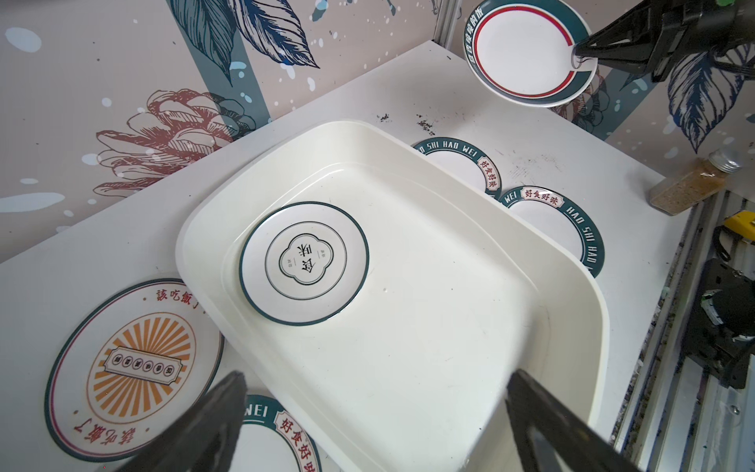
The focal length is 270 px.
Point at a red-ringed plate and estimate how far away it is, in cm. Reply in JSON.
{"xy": [527, 54], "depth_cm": 37.6}
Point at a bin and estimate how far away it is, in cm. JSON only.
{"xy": [407, 368], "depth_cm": 33.6}
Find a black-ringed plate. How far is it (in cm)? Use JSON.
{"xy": [303, 264], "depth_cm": 38.8}
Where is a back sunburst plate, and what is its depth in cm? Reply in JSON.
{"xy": [134, 368], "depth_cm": 31.3}
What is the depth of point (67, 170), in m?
0.37
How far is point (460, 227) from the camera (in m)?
0.42
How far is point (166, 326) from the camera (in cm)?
33.7
